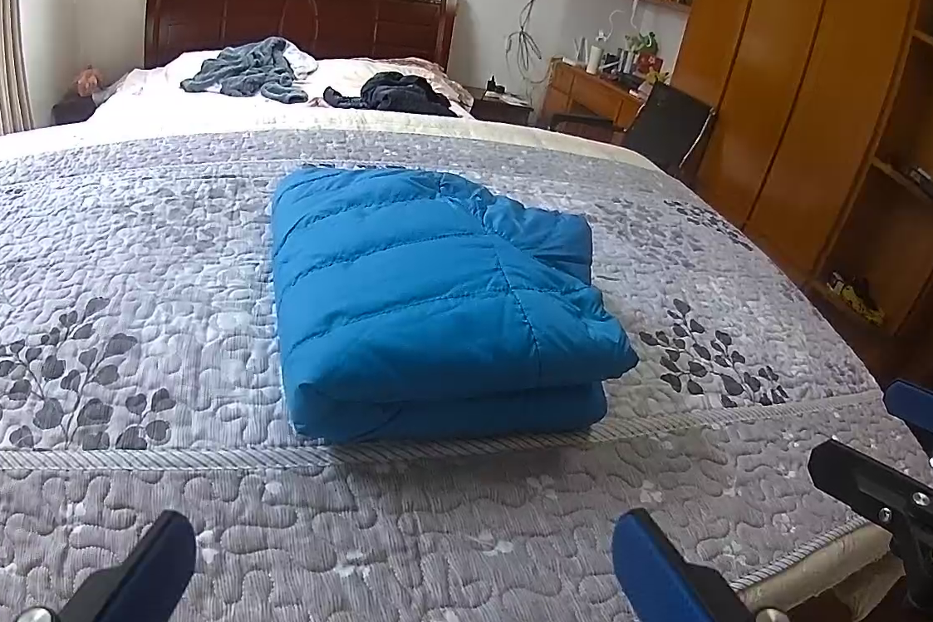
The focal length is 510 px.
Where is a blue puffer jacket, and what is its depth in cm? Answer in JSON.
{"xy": [435, 308], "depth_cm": 30.4}
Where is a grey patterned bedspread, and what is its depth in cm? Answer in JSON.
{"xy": [48, 365], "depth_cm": 32.9}
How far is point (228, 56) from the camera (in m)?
2.099
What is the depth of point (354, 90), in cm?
210.3
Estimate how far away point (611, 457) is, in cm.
35.9
